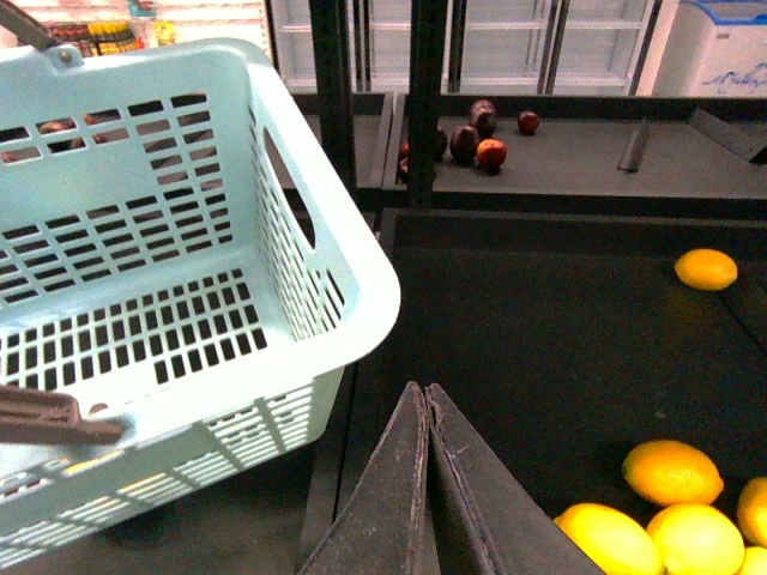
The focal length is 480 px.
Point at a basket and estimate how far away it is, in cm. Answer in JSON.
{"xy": [169, 296], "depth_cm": 43.7}
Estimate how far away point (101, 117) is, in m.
0.358
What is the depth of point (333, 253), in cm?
24.5
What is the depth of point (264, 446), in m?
0.304
